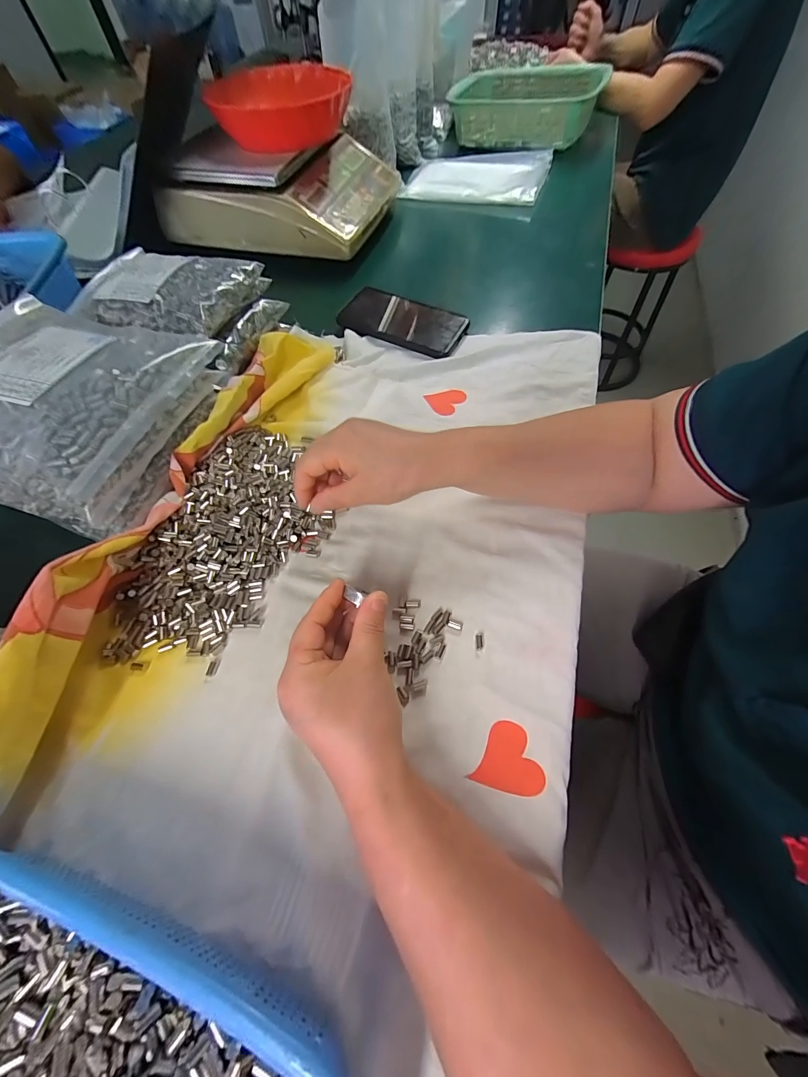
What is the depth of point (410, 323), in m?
0.477
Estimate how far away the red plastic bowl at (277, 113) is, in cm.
55.8
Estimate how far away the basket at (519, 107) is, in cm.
77.5
